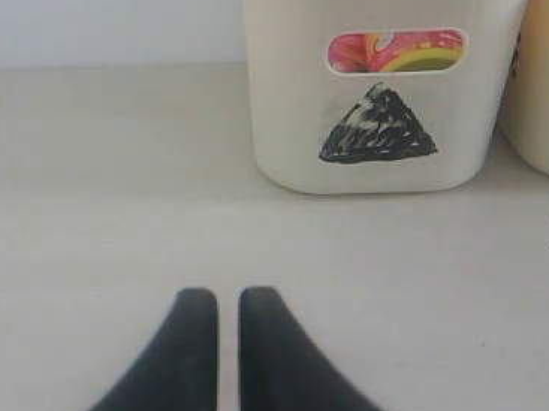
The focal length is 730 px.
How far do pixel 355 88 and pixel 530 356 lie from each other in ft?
0.573

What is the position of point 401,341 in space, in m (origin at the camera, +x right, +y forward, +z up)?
(0.066, 0.393, -0.071)

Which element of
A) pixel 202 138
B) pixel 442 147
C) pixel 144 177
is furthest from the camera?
pixel 202 138

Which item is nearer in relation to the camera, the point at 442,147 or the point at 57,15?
the point at 442,147

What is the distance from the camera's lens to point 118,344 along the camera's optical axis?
0.390 metres

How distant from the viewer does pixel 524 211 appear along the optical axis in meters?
0.491

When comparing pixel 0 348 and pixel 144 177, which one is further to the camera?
pixel 144 177

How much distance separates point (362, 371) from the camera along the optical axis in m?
0.377

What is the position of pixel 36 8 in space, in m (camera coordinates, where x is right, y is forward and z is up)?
(-0.214, 0.646, 0.178)

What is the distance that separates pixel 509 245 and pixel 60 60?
437mm

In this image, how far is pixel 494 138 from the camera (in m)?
0.568

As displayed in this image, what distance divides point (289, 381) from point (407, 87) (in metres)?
0.376

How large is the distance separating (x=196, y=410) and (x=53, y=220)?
42.6 cm

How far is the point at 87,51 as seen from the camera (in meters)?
0.676

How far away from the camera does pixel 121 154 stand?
0.552 meters

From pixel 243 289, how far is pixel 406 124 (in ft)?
0.472

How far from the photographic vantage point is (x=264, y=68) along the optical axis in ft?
1.485

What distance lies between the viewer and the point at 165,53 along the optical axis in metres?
0.684

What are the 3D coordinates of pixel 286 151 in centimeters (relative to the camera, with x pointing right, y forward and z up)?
(0.8, 48.1, 3.5)

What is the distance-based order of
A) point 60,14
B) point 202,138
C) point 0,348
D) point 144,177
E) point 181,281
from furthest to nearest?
point 60,14 > point 202,138 > point 144,177 > point 181,281 > point 0,348

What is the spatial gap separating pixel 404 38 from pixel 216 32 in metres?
0.289

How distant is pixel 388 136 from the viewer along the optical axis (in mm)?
465

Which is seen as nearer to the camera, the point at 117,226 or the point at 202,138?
the point at 117,226
